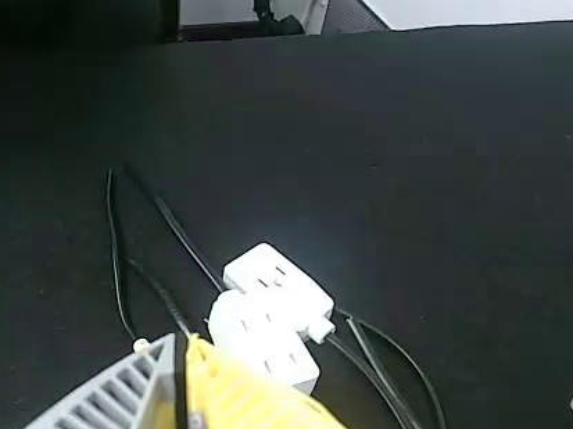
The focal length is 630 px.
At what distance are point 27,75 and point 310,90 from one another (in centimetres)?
19.2

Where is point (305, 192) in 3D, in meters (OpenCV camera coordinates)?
(0.011, -0.013, 0.370)

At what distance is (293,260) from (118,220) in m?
0.10

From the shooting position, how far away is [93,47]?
44.6 cm

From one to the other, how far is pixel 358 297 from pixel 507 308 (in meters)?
0.07

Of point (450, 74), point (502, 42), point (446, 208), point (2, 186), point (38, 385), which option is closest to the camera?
point (38, 385)

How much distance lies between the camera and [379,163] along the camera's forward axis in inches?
15.72

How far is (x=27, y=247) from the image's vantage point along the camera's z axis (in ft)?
1.01

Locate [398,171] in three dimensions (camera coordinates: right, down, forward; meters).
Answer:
(0.068, -0.026, 0.396)

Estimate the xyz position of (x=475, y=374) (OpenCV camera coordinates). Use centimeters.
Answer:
(8.6, 7.4, 30.1)

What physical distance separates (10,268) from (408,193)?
0.744ft

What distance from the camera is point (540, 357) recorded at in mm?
314

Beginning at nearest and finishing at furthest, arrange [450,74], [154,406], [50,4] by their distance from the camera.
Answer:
[154,406] < [50,4] < [450,74]

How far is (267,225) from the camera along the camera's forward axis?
346 mm

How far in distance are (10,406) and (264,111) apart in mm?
246

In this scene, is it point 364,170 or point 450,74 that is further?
point 450,74

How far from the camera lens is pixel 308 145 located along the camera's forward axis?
15.81 inches

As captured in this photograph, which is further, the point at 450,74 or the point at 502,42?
the point at 502,42

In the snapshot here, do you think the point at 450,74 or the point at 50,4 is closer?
the point at 50,4

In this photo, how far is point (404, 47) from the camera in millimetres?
501

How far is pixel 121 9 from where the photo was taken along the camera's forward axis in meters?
0.47

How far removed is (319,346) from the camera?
0.30 metres

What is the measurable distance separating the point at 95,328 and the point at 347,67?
27.9cm
